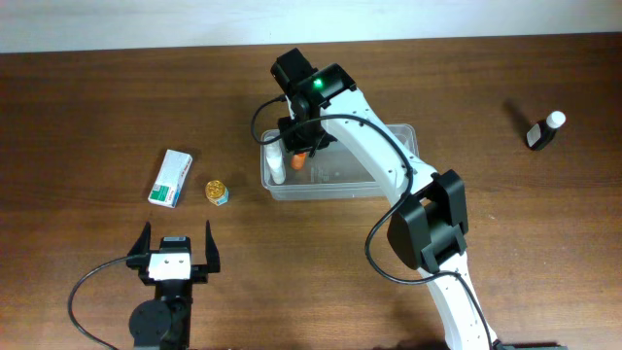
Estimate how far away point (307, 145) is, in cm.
79.2
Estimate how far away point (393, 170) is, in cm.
55.8
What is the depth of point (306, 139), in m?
0.779
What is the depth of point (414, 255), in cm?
56.4
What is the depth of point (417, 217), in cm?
52.8
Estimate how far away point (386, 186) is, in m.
0.576
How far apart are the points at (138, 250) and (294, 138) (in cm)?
31.9
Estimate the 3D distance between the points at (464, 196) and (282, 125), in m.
0.359
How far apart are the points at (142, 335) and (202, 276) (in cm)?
14.8
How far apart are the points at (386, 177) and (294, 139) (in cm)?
26.7
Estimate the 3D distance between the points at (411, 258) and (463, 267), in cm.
8.7
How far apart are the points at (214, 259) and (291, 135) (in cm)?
25.0
